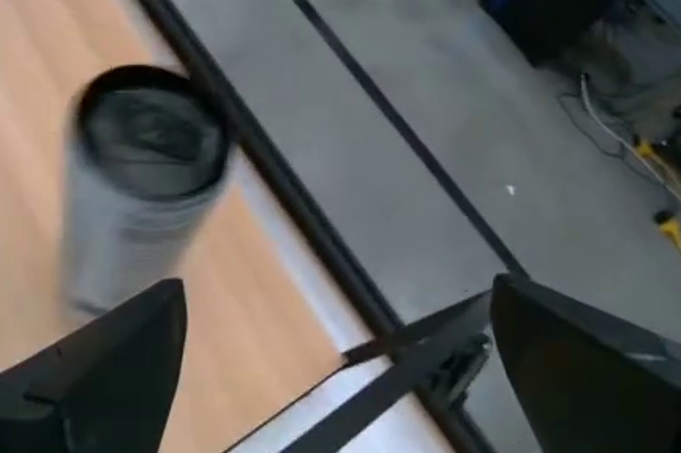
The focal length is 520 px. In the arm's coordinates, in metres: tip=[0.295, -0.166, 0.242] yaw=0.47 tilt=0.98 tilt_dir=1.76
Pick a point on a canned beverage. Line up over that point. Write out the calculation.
Canned beverage: at (149, 141)
Where the gripper would land: (164, 446)
Offset right in the image ≈ -0.042 m
Offset up in the image ≈ 0.070 m
Image right, in the arm's axes = (cos(yaw), sin(yaw)) = (cos(0.47), sin(0.47)) = (0.892, 0.453)
Image up, in the arm's axes = (-sin(yaw), cos(yaw)) = (-0.453, 0.892)
Move = offset right × image right + offset up × image up = -0.042 × (0.892, 0.453) + 0.070 × (-0.453, 0.892) = (-0.069, 0.043) m
Target = tip + move = (0.295, -0.166) + (-0.069, 0.043) = (0.226, -0.123) m
Length of the move = √((-0.069)² + 0.043²) = 0.081 m
Already lined up (within 0.02 m)? 0.081 ≥ 0.02, so no
